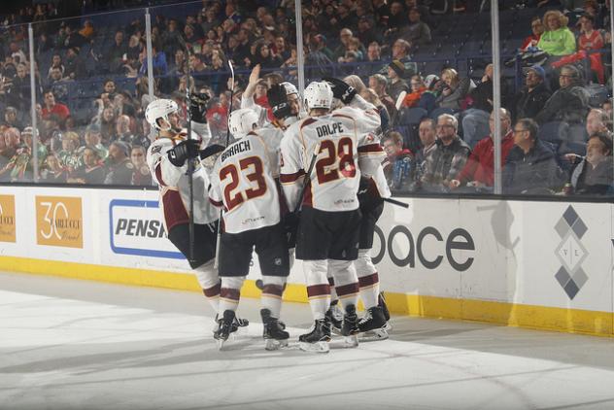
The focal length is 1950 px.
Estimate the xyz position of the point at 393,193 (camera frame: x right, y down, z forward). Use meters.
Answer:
(0.61, -0.08, 13.72)

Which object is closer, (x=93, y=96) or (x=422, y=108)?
(x=422, y=108)

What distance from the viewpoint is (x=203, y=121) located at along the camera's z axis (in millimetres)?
12422

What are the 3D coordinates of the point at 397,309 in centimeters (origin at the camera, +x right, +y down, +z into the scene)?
(63, 72, 1348)

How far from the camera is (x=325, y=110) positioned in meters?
11.4

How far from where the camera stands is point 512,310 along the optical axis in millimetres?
12373

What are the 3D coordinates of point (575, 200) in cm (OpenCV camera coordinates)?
(162, -3, 1179)

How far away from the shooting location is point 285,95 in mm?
11787

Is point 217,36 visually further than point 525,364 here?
Yes

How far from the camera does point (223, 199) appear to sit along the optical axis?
38.1 ft

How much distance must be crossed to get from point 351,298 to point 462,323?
1.47 meters

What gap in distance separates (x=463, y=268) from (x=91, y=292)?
14.0 ft

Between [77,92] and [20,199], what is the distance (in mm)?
1170

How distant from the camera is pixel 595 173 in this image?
12.5 meters

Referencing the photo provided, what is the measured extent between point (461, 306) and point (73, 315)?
2.99 metres

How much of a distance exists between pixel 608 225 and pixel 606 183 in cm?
87

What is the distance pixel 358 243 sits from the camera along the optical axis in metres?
11.6

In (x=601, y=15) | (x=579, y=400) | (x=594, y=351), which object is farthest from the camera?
(x=601, y=15)

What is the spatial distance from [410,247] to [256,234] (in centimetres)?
211

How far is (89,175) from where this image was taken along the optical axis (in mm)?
17586

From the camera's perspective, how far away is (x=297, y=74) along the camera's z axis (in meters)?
15.0

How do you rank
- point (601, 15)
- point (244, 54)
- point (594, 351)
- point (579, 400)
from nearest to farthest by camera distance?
point (579, 400), point (594, 351), point (601, 15), point (244, 54)

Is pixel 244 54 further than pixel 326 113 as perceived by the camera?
Yes
